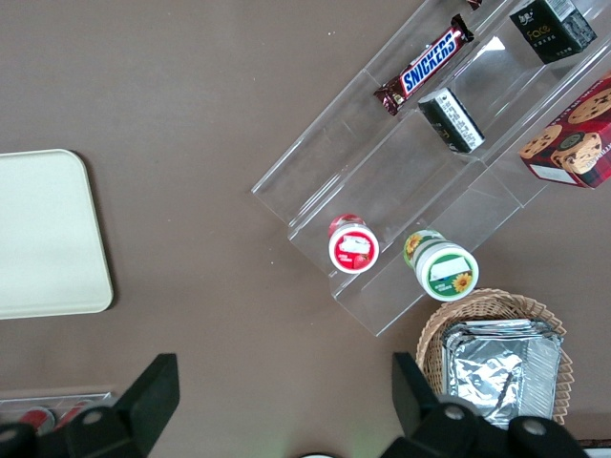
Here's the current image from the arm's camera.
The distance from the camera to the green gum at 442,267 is 343 millimeters.
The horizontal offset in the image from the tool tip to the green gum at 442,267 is 132 millimeters right.
